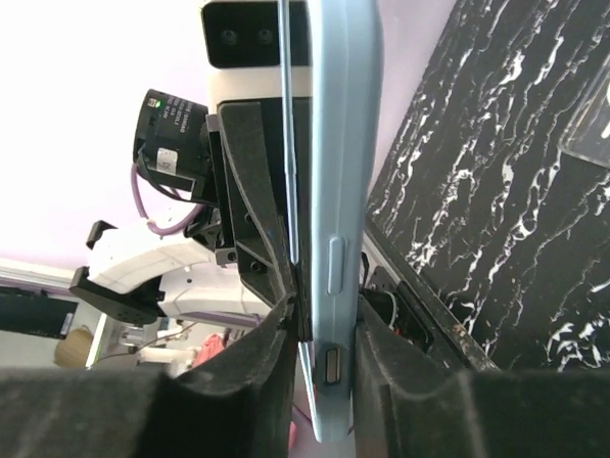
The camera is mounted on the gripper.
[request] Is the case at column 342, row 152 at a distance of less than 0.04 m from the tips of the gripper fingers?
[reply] No
